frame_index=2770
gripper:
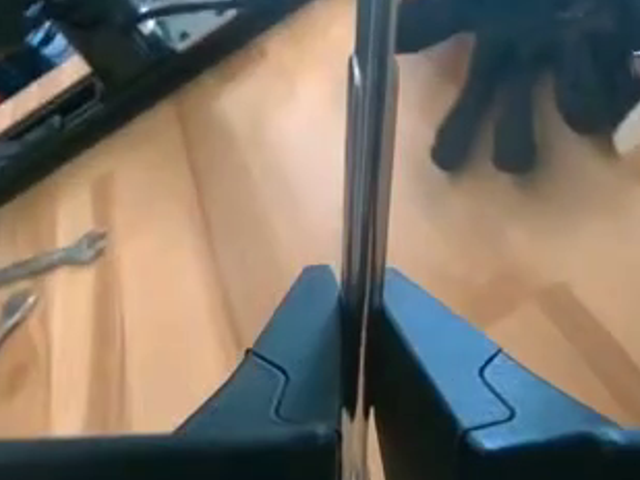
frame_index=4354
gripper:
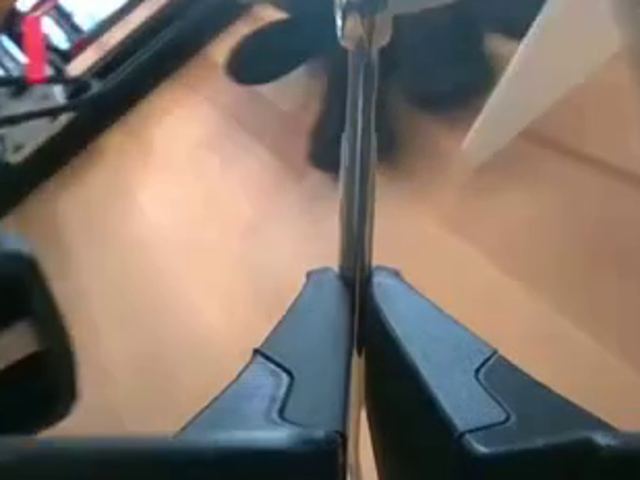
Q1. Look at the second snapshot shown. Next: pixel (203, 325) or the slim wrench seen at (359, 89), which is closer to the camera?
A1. the slim wrench seen at (359, 89)

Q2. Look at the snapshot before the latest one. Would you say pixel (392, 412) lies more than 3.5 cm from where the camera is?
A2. yep

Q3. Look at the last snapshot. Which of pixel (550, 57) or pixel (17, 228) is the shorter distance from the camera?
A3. pixel (550, 57)

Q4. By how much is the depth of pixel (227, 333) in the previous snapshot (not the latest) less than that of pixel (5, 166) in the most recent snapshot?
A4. 14 cm

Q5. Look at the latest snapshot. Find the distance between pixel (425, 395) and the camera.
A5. 7 cm

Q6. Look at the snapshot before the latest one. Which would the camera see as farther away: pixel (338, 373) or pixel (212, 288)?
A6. pixel (212, 288)

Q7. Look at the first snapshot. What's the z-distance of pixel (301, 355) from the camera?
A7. 8 cm

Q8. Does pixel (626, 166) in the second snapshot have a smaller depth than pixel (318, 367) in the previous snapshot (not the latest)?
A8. nope

